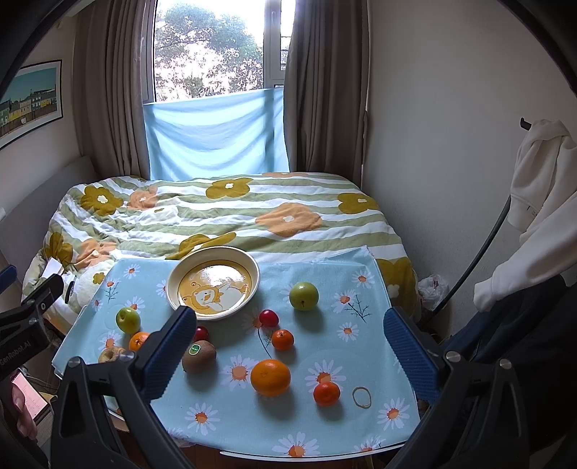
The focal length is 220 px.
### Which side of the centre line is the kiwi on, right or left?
left

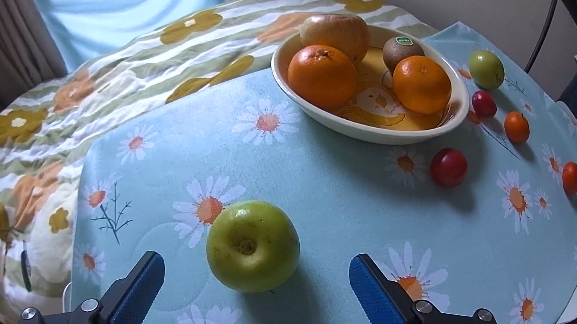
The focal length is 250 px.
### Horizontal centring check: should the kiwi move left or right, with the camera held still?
left

